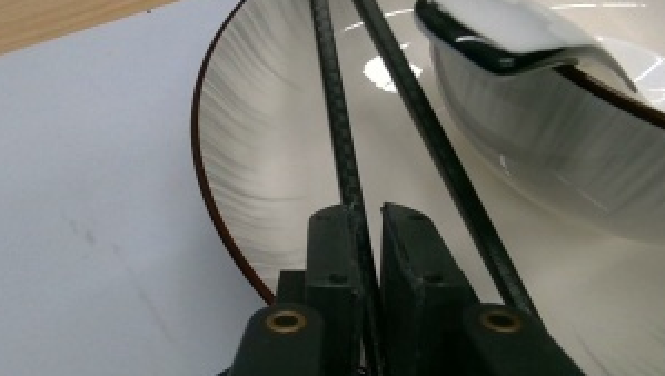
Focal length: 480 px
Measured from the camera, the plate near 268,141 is 5.8 inches away.
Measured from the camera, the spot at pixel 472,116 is 4.4 inches away.
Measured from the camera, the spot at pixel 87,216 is 5.8 inches away.
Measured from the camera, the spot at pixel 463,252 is 5.1 inches away.
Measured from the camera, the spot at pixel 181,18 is 8.0 inches away.
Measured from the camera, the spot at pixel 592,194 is 3.9 inches away.
